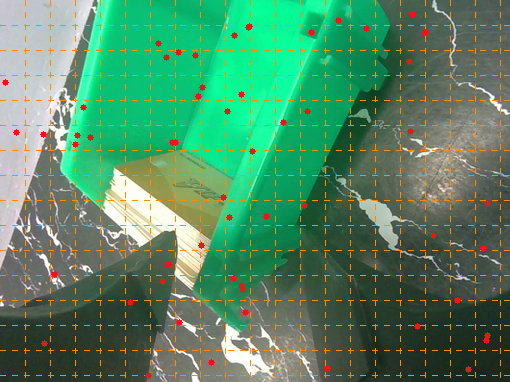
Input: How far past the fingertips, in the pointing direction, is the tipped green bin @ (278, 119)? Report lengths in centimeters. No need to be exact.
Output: 1 centimeter
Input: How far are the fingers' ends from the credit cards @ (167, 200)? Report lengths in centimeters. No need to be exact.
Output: 5 centimeters
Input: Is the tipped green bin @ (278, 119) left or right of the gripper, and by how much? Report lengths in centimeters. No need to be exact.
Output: 2 centimeters to the right
